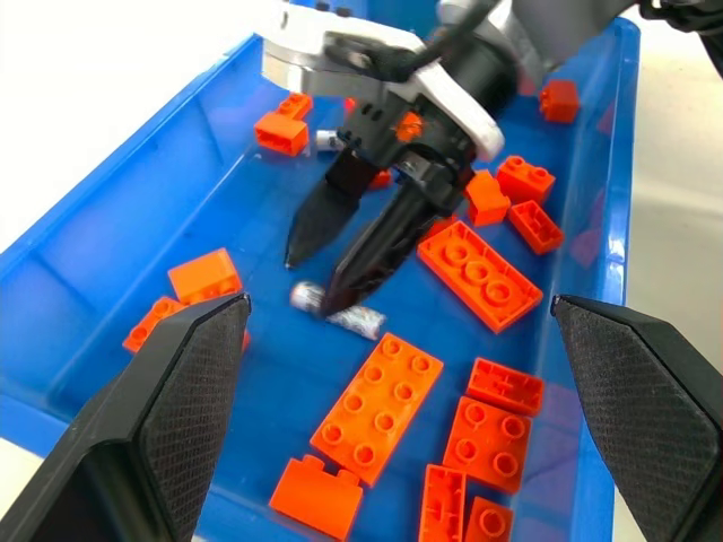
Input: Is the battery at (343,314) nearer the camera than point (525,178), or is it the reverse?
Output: the battery at (343,314)
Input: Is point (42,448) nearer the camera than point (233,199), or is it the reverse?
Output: point (42,448)
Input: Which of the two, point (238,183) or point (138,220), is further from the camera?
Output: point (238,183)
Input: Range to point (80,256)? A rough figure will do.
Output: 191 mm
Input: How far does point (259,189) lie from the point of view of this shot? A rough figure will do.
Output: 266 mm
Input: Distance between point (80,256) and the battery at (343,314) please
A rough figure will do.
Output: 119 mm
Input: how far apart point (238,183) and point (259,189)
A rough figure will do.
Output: 14 mm
